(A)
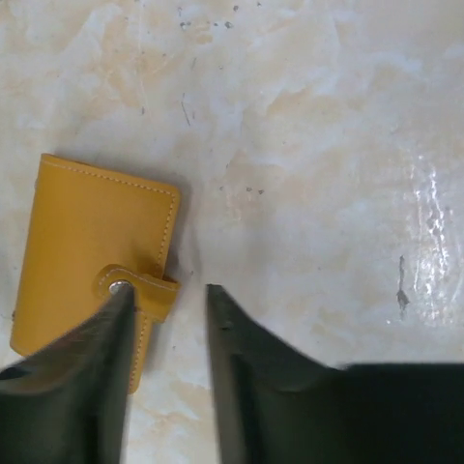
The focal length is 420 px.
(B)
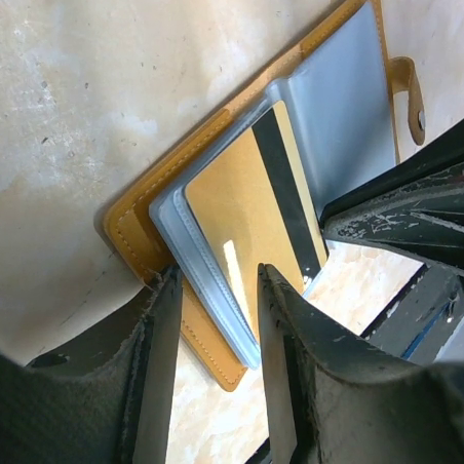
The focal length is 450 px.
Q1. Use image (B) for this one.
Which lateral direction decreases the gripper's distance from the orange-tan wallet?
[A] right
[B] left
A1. B

